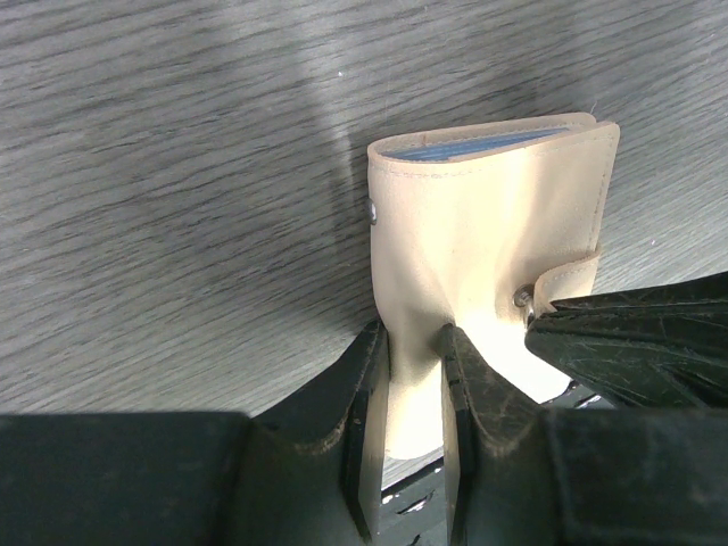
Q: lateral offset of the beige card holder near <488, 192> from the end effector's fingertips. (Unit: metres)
Right: 0.020 metres.
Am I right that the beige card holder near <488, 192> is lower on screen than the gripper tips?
No.
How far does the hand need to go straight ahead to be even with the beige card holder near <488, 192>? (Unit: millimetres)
13 millimetres.
